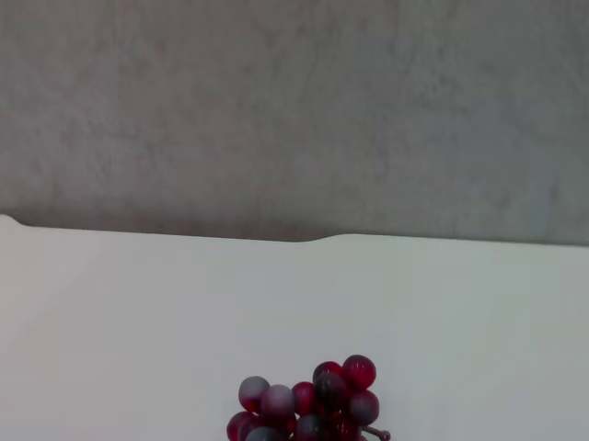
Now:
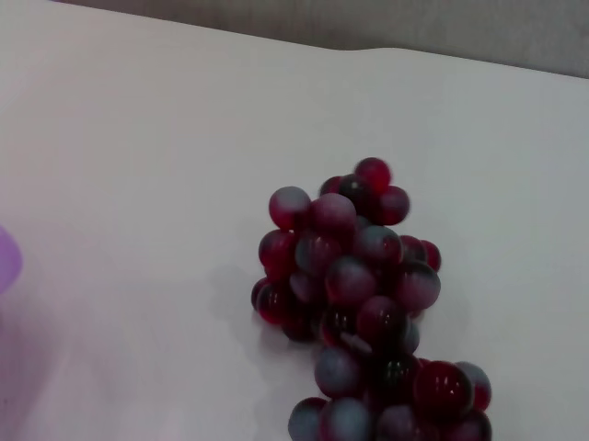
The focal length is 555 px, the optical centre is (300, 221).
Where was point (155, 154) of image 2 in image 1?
[144, 365]
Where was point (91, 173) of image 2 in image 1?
[89, 392]
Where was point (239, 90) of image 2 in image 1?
[216, 291]
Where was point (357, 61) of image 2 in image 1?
[316, 249]
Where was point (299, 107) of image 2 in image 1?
[268, 301]
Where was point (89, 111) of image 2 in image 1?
[86, 331]
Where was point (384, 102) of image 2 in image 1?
[341, 285]
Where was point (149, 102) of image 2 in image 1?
[138, 314]
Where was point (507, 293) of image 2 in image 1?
out of view
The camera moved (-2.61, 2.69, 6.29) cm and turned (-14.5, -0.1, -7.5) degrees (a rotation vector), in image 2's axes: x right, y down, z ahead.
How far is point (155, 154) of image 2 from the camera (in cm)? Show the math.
Same point in image 1: (144, 365)
Lens distortion: small
Corrected for the turn = (144, 365) rotated by (14.5, 0.1, 7.5) degrees = (141, 201)
Parallax in y = 201 - 154 = 47 px
Pixels from centre = 201 - 221 = -20 px
Depth = (focal length * move down - pixels from centre * move ahead) / parallax = (555 * 2.69 - (-20) * 6.29) / 47 = (1492.95 - (-125.8)) / 47 = 1618.75 / 47 = 34.4 cm
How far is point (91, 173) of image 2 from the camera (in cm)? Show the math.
Same point in image 1: (89, 392)
Lens distortion: small
Corrected for the turn = (89, 392) rotated by (14.5, 0.1, 7.5) degrees = (87, 219)
Parallax in y = 219 - 173 = 46 px
Pixels from centre = 219 - 221 = -2 px
Depth = (focal length * move down - pixels from centre * move ahead) / parallax = (555 * 2.69 - (-2) * 6.29) / 46 = (1492.95 - (-12.58)) / 46 = 1505.53 / 46 = 32.7 cm
